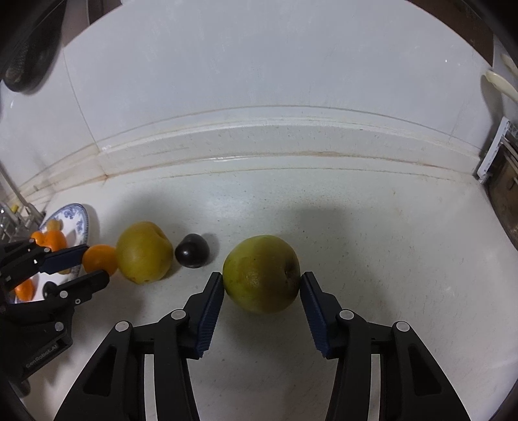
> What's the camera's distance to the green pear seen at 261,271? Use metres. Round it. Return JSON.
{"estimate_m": 0.10}
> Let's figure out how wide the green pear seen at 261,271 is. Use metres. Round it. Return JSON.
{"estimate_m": 0.04}
